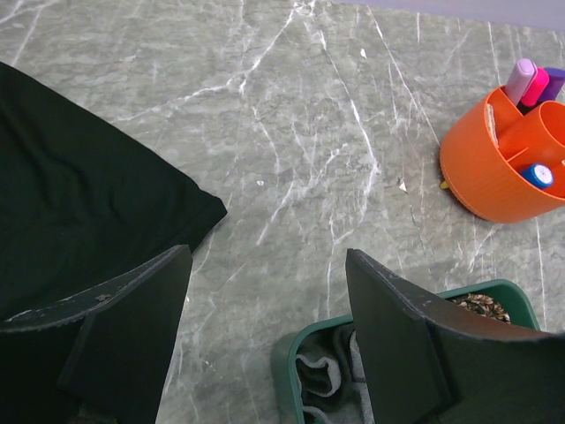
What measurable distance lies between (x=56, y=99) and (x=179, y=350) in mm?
249

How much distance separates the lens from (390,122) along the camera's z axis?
0.447 meters

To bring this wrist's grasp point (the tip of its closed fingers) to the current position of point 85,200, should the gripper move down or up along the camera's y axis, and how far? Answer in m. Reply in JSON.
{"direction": "up", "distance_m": 0.030}

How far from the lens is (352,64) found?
0.460 metres

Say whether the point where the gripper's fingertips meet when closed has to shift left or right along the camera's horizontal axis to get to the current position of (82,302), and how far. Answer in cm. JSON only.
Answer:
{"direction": "left", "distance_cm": 4.3}

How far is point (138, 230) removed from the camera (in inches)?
11.58

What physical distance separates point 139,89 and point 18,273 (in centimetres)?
20.8

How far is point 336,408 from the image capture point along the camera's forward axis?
23.9 centimetres

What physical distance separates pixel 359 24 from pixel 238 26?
0.593 feet

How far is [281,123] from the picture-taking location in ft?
1.301

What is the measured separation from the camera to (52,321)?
0.067 meters

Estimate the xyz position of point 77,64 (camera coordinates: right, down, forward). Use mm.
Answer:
(-208, -152, 348)

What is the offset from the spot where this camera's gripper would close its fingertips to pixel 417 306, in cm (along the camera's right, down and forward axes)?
(3.9, 0.5, -6.5)

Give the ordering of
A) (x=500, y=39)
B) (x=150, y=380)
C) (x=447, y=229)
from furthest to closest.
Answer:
(x=500, y=39), (x=447, y=229), (x=150, y=380)

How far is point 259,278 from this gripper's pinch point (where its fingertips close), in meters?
0.190

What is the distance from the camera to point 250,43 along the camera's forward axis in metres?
0.421

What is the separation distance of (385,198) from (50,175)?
33.7 centimetres

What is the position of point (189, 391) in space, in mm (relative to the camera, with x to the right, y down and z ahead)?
(-77, 148, 287)

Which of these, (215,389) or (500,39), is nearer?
(215,389)

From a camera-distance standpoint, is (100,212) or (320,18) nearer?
(100,212)

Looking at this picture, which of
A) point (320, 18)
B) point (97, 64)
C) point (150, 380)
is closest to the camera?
point (150, 380)

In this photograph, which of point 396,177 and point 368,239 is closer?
point 368,239

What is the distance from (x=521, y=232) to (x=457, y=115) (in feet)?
0.597

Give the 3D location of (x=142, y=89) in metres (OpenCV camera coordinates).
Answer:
(-0.145, -0.131, 0.360)

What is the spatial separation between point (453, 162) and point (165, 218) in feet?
1.081

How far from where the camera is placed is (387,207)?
1.322 feet

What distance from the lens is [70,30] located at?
35.7cm
